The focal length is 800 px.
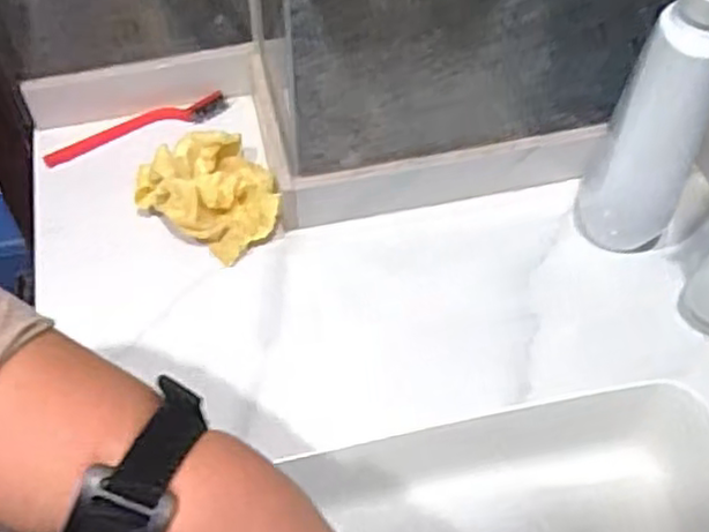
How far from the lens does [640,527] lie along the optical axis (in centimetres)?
55.8

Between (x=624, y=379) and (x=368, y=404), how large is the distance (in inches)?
6.82

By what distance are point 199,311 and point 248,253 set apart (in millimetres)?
63

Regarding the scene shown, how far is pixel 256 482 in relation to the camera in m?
0.316

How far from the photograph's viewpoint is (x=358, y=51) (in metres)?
0.524

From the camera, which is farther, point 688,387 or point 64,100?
point 64,100

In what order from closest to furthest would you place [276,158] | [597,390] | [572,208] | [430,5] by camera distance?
[430,5], [597,390], [572,208], [276,158]

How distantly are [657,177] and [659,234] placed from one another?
0.222 feet

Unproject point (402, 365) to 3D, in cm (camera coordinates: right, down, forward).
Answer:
(3.2, 7.0, 57.1)

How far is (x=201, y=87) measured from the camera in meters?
0.698

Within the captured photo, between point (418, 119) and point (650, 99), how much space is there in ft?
0.511

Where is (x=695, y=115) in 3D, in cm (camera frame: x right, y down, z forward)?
(21.5, -9.6, 52.7)

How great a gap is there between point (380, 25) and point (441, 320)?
0.214m

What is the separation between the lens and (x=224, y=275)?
601 millimetres

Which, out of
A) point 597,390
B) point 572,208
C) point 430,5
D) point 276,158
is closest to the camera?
point 430,5

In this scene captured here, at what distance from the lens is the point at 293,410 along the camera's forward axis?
542mm

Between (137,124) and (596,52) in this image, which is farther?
(137,124)

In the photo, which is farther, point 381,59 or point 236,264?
point 236,264

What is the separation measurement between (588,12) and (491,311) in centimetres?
21.6

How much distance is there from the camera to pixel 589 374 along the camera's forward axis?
0.561 meters

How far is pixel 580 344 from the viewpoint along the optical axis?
1.890 feet

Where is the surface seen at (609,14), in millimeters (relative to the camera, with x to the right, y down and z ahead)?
(171, -171, 555)

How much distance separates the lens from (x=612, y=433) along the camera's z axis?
571 mm
